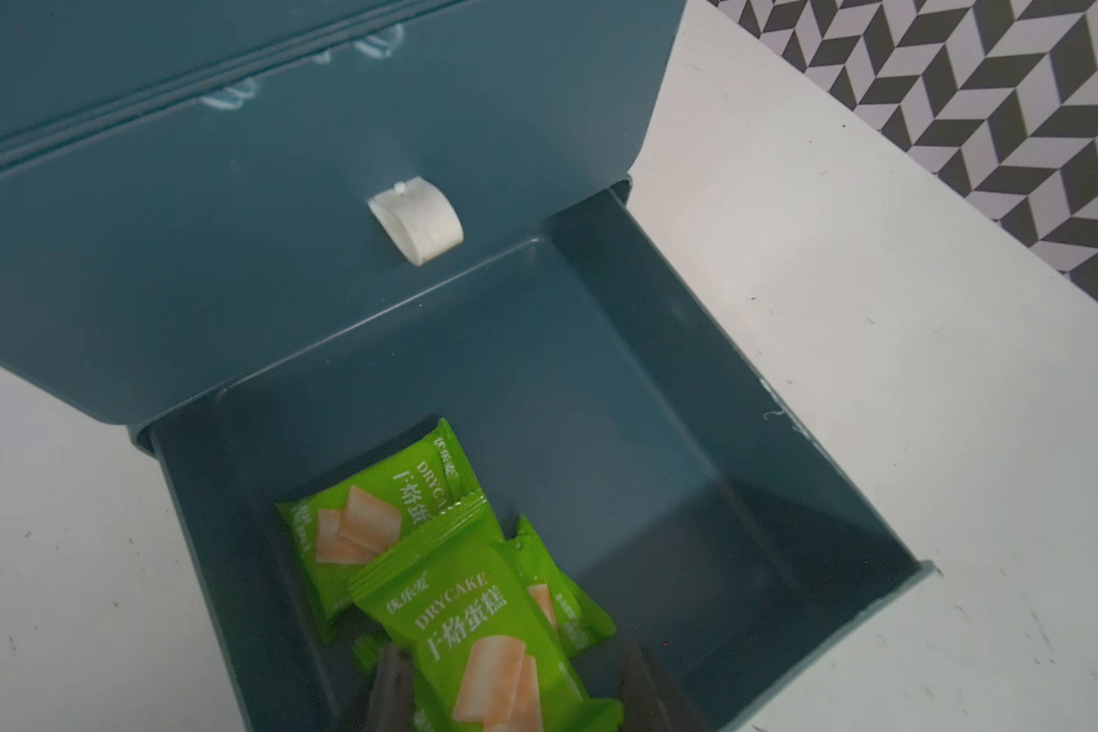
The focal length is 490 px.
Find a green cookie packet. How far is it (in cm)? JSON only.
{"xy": [500, 663], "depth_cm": 15.7}
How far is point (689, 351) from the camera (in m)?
0.21
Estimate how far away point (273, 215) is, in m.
0.12
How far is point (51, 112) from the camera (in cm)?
8.1
